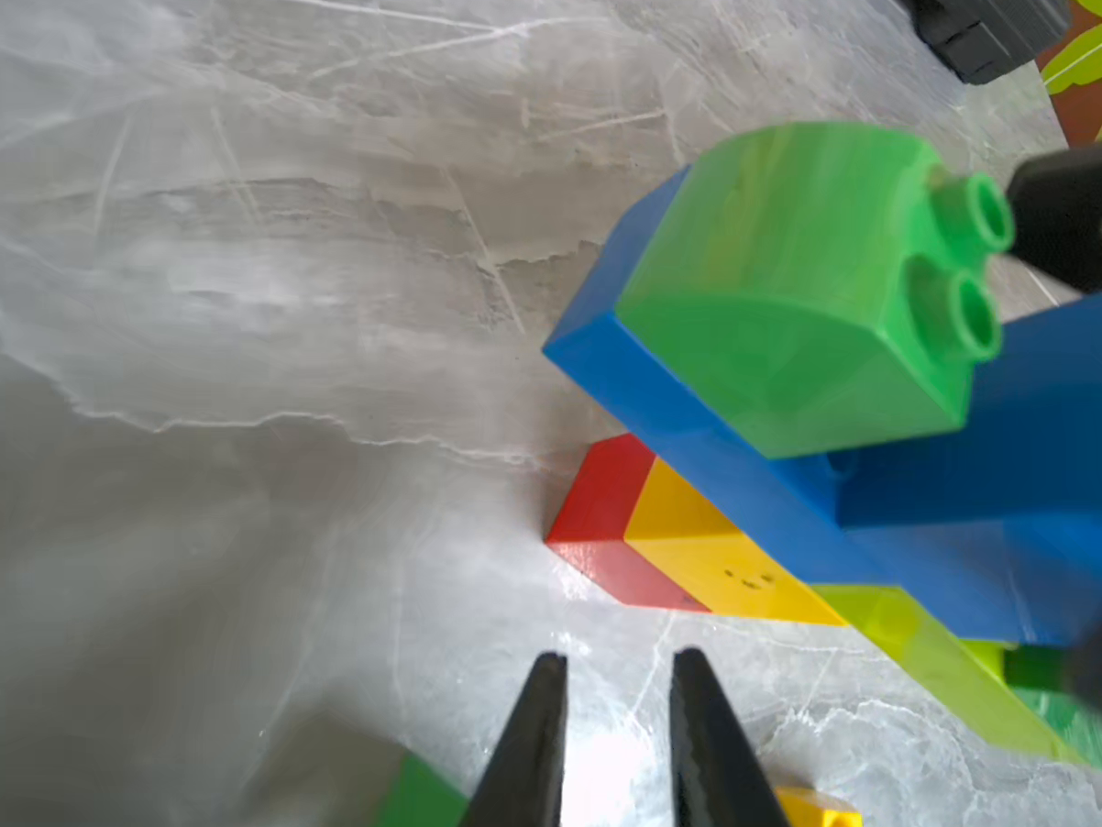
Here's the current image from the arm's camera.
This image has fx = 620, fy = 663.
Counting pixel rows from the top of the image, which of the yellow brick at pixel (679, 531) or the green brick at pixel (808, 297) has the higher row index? the yellow brick
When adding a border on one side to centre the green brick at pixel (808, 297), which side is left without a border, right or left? left
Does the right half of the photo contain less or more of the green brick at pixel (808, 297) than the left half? more
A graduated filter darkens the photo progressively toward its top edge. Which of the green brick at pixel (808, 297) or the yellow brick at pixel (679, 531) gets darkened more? the green brick
